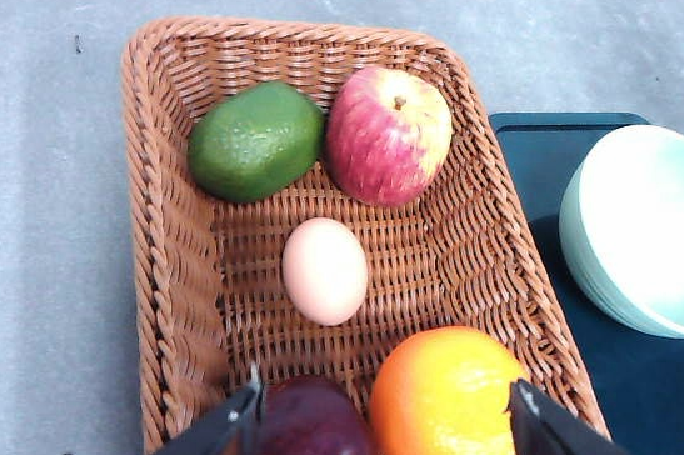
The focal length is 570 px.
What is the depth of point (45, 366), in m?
0.274
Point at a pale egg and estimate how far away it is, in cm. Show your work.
Pixel: (324, 271)
Endpoints: (324, 218), (324, 325)
Size in the image = 325 − 218 = 107 px
Physical size ≈ 5.7 cm
Distance = focal length × physical size / size in the image = 570 × 5.7 / 107 = 30.4 cm
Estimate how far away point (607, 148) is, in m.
0.375
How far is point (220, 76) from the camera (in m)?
0.334
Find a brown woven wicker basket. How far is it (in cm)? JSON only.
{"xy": [178, 276], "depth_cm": 25.6}
